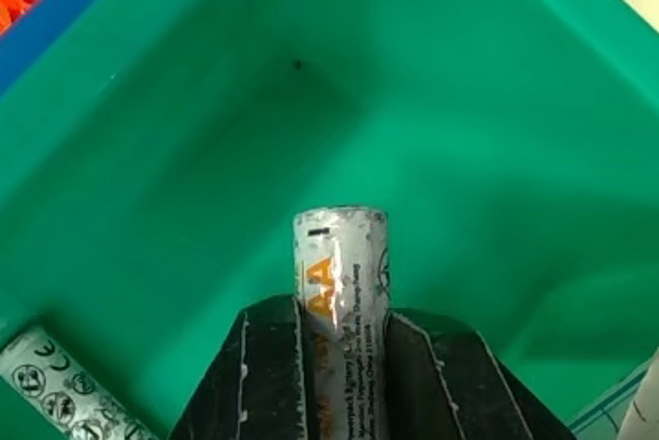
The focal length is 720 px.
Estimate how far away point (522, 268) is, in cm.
18.5
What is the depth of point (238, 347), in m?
0.089
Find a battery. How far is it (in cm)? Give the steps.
Location: (41, 371)
Opposite edges: (68, 439), (109, 395)
Span in pixels = √((109 − 68)² + (439 − 395)²) = 60 px
True span ≈ 1.3 cm
Distance from the camera = focal length × true span ÷ span in pixels = 720 × 1.3 ÷ 60 = 15.6 cm
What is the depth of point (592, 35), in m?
0.115
